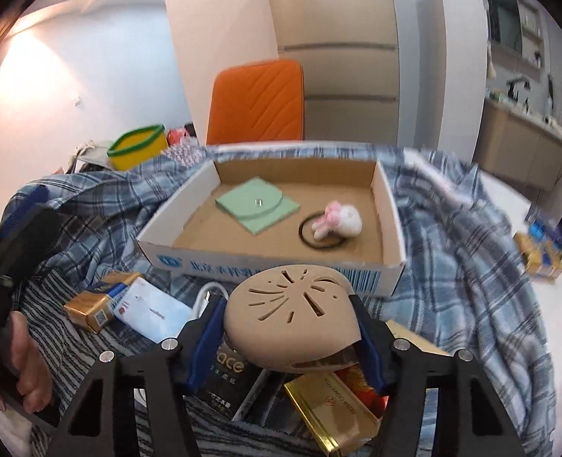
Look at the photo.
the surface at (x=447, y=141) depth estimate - 0.89 m
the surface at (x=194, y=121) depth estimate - 1.68 m
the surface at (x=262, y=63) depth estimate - 0.54 m
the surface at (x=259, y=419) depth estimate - 0.11 m
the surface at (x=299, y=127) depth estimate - 0.55 m
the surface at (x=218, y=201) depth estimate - 0.30 m
